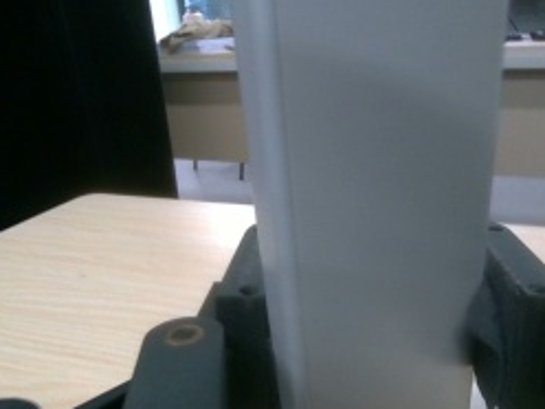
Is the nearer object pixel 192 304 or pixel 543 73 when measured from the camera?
pixel 192 304

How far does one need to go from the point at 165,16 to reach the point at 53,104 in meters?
0.99

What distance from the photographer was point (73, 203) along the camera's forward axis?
0.69m

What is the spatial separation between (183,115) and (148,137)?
1.181ft

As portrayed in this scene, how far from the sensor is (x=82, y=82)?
4.862ft

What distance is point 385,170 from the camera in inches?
2.46

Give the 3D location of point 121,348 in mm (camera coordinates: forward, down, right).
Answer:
(370, 108, -111)

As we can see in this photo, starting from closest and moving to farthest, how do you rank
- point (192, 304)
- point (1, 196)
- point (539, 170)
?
point (192, 304) → point (1, 196) → point (539, 170)

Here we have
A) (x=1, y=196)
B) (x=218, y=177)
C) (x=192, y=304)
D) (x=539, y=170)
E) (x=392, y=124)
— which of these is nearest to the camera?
(x=392, y=124)

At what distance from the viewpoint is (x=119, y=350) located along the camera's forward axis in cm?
36.7

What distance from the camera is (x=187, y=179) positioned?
114.92 inches

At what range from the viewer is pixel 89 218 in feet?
2.08

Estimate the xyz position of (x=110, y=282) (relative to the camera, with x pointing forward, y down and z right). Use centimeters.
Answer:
(46.7, 7.4, -15.0)

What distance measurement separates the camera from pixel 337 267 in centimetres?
6.6

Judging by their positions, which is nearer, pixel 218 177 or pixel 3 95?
pixel 3 95

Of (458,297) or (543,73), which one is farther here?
(543,73)

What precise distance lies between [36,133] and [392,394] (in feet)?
4.98

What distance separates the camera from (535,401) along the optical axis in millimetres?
70

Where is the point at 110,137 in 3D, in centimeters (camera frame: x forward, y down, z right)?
(158.8, -21.0, -50.2)

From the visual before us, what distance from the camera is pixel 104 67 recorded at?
4.957 ft

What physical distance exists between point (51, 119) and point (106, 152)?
18.8cm

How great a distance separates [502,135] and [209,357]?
5.378 feet

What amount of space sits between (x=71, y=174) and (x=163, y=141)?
29.1 cm
